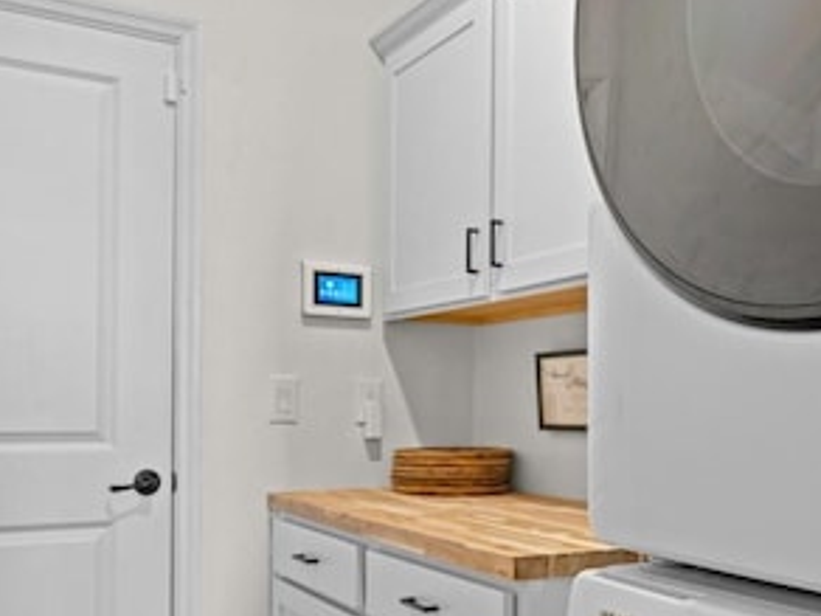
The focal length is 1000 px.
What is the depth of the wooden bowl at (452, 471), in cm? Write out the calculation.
Edges: (389, 471), (514, 471)
Physical span ≈ 31.3 cm
Apparent span = 514 − 389 = 125 px
Distance from the camera = focal length × physical span / apparent span = 1000 × 31.3 / 125 = 250.4 cm
